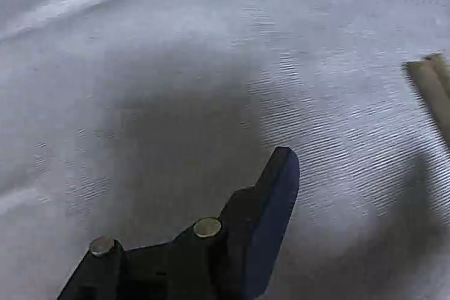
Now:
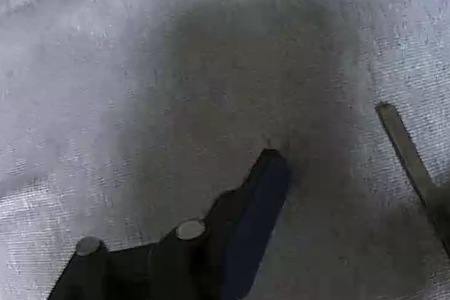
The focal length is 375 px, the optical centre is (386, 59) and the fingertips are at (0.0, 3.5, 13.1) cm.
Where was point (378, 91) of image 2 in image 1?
[333, 100]
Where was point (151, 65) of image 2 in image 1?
[139, 84]
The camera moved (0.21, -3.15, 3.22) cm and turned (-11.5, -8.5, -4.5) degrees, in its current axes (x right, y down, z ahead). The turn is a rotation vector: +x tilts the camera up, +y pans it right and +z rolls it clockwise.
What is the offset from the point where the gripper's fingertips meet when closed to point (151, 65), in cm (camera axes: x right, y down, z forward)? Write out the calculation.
In image 1: (139, 84)
Lens distortion: large, but it mostly cancels out here
Without the rotation = (139, 84) rotated by (11.5, 8.5, 4.5) degrees = (212, -7)
Shift in y = -7 - 65 = -72 px
Pixels from centre = -7 - 59 = -66 px
Depth = (focal length * move down - pixels from centre * move ahead) / shift = (375 * (-3.15) - (-66) * 3.22) / (-72) = (-1181.25 - (-212.52)) / (-72) = -968.73 / (-72) = 13.5 cm
Right of the camera: about -9.9 cm
Down from the camera: about 0.3 cm
From the fingertips = (right, down, depth) - fingertips = (-9.9, 0.3, 13.5) - (0.0, 3.5, 13.1) = (-9.9, -3.2, 0.4) cm
Is that point where the fingertips would close? no
